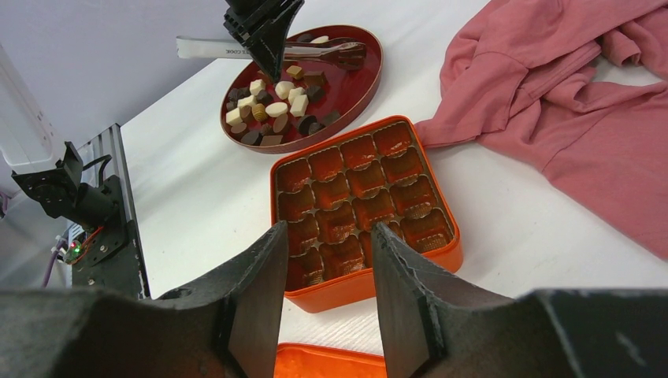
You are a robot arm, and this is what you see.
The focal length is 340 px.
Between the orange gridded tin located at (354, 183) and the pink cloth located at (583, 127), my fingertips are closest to the orange gridded tin.
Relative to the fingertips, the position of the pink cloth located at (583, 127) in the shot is higher.
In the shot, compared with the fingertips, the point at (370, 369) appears lower.
